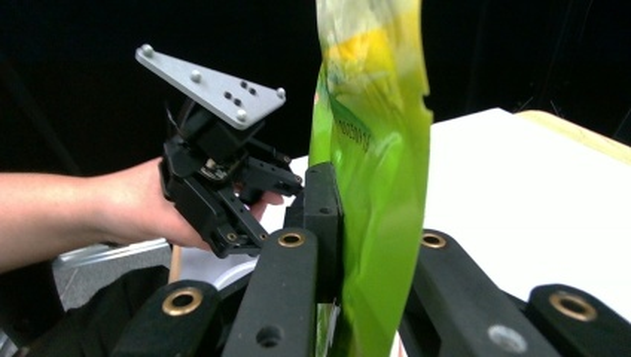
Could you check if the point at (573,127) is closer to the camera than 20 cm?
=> no
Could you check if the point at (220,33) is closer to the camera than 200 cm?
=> yes
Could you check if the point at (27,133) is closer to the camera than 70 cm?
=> no
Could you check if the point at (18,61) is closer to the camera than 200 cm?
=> yes
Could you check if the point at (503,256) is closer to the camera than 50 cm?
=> yes
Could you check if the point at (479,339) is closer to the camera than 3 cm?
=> no
